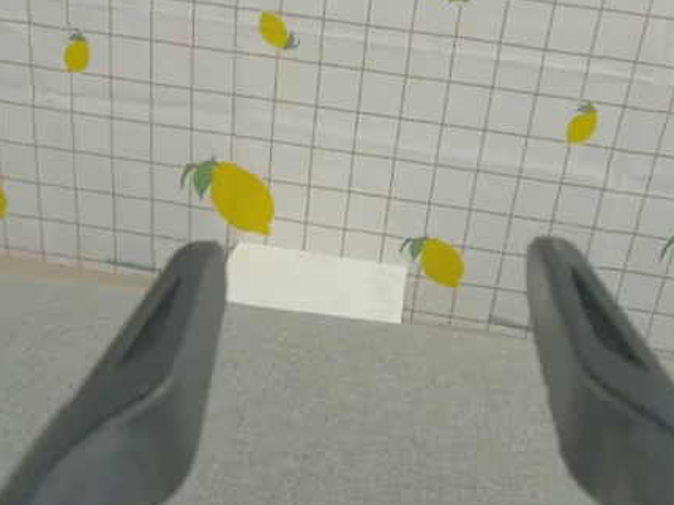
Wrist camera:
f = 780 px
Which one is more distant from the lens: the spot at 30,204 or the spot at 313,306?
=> The spot at 30,204.
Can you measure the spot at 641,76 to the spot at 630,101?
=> About 1.2 inches.
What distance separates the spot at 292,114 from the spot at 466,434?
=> About 23.9 inches.
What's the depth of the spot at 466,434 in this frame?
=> About 14.4 inches.
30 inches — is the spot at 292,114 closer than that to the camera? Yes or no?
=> No.
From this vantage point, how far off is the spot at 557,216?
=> About 36.1 inches.
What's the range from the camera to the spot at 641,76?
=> About 32.9 inches.
